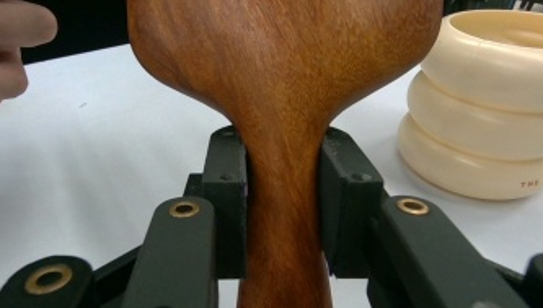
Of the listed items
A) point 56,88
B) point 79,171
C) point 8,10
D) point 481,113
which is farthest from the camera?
point 56,88

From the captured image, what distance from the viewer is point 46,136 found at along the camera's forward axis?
299mm

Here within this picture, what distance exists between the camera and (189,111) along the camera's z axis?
1.108ft

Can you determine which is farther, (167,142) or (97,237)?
(167,142)

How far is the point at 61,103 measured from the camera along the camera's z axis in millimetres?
346

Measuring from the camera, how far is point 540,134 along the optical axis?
0.673 feet

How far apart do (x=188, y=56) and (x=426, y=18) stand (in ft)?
0.206

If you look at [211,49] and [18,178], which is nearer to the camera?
[211,49]

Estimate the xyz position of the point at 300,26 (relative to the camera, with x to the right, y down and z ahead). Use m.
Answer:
(0.007, -0.032, 0.090)

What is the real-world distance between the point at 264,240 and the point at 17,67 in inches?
6.82

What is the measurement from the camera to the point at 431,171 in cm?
24.4

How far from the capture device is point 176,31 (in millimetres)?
90

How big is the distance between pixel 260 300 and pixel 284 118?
0.046m

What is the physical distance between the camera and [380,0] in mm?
91

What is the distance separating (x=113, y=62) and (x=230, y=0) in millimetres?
400

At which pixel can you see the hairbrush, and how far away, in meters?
(282, 66), 0.091 meters

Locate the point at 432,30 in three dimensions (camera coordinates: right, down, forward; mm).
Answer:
(43, -33, 98)

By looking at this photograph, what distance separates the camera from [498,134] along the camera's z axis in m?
0.209
